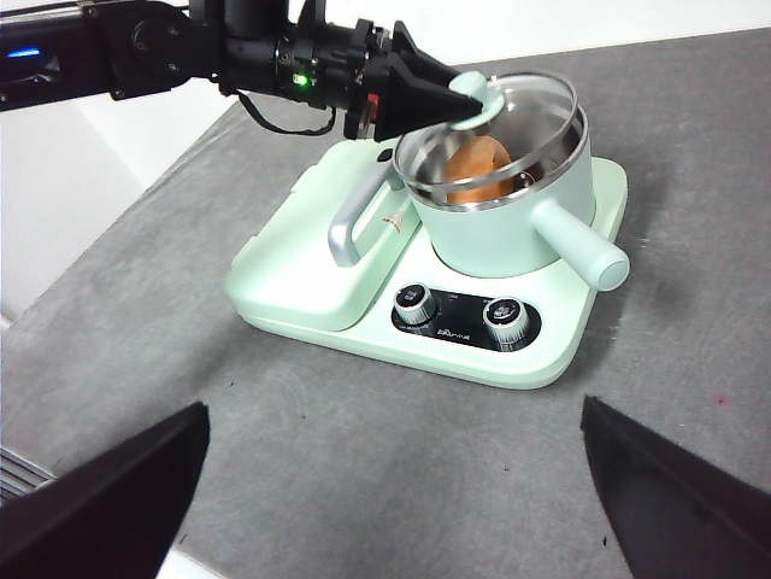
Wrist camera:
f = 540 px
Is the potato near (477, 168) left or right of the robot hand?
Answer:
right
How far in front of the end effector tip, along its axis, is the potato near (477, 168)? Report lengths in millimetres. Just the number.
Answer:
349
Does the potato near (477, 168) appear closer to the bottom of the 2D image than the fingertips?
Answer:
no
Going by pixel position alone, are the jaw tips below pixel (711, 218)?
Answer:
yes
